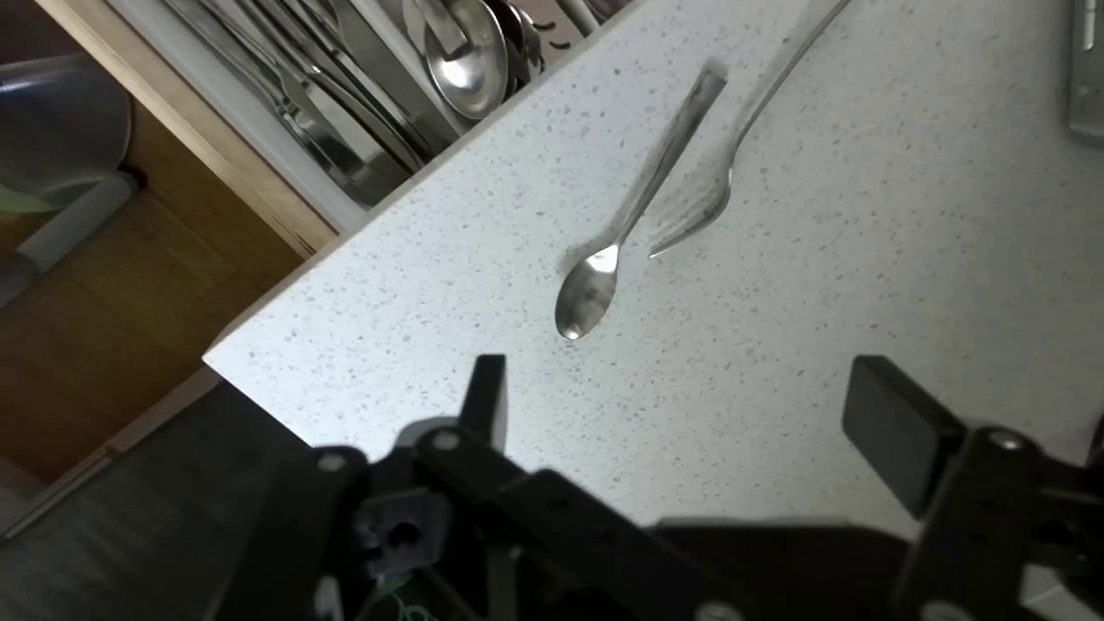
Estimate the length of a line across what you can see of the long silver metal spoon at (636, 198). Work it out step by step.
Physical size ~ 17.8 cm
Edges: (564, 336), (709, 61)
Size in pixels = sqrt((709 - 564)**2 + (336 - 61)**2) = 311 px
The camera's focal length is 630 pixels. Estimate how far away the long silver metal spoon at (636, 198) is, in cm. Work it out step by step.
Depth = focal length * physical size / size in pixels = 630 * 17.8 / 311 = 36.1 cm
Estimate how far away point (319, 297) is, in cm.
39.0
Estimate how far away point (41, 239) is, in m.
1.212
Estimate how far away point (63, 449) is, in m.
1.570
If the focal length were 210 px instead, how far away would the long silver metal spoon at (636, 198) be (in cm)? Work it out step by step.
Depth = focal length * physical size / size in pixels = 210 * 17.8 / 311 = 12.0 cm
